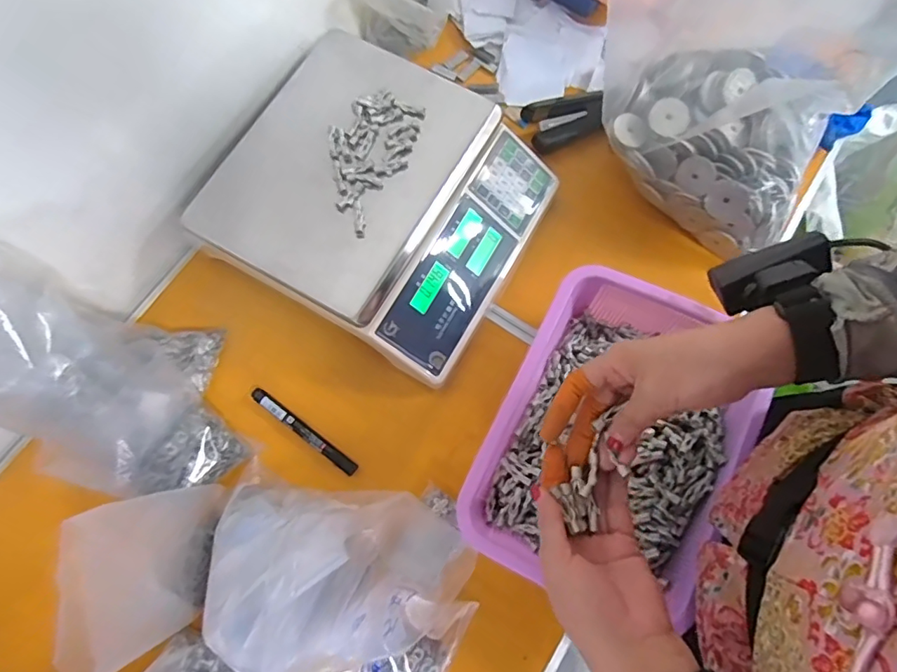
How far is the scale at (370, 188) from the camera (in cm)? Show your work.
Edge pixels: (255, 118), (511, 273)
Physical size across the line of sight ~ 32.8 cm
Size in pixels = sqrt((511 - 255)**2 + (273 - 118)**2) = 299 px
Focal length ~ 520 px
Depth = focal length * physical size / size in pixels = 520 * 32.8 / 299 = 57.0 cm
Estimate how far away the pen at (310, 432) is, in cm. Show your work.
Edge pixels: (252, 390), (355, 472)
Physical size across the line of sight ~ 14.0 cm
Size in pixels = sqrt((355 - 252)**2 + (472 - 390)**2) = 132 px
Depth = focal length * physical size / size in pixels = 520 * 14.0 / 132 = 55.2 cm
